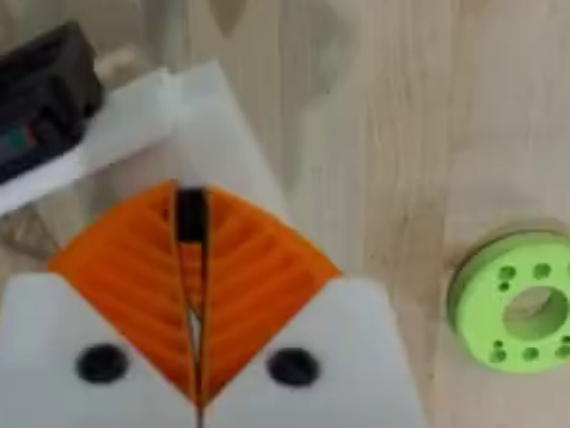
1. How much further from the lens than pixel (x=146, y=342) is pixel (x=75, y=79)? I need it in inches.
~1.2 inches
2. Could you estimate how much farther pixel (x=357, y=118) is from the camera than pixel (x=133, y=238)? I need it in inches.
~8.4 inches
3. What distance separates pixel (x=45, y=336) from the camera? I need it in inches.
~5.5 inches
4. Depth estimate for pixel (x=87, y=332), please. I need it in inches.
~5.6 inches
